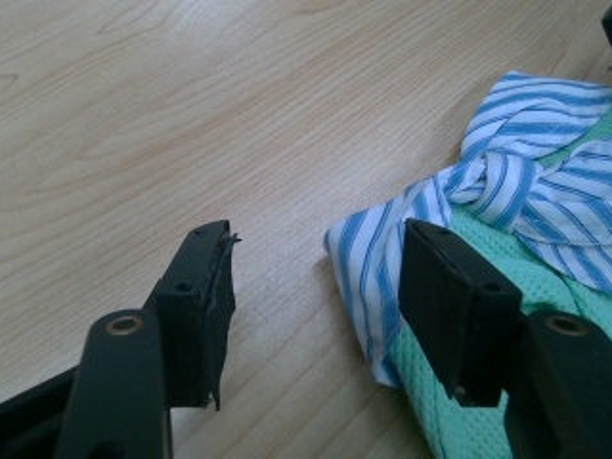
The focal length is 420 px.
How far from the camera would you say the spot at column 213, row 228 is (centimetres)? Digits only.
9.3
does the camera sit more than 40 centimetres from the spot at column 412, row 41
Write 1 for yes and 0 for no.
0
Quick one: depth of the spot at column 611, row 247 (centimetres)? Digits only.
14.5
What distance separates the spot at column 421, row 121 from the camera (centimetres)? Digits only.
17.4
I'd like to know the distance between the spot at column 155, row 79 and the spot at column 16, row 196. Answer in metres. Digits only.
0.070
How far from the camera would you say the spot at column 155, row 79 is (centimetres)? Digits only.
16.4
